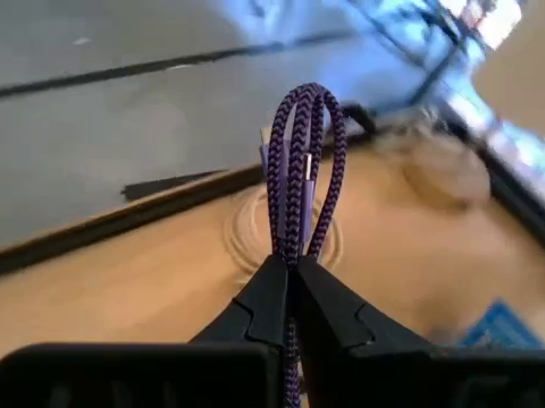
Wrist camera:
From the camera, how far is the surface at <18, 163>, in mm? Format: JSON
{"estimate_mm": 1321}

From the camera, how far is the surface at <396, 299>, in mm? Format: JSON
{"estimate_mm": 477}

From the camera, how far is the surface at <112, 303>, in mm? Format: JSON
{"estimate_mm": 368}

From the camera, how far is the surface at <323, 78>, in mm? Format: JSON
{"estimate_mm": 2238}

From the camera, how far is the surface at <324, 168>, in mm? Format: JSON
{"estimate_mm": 564}

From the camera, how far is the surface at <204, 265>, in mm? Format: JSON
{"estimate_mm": 422}

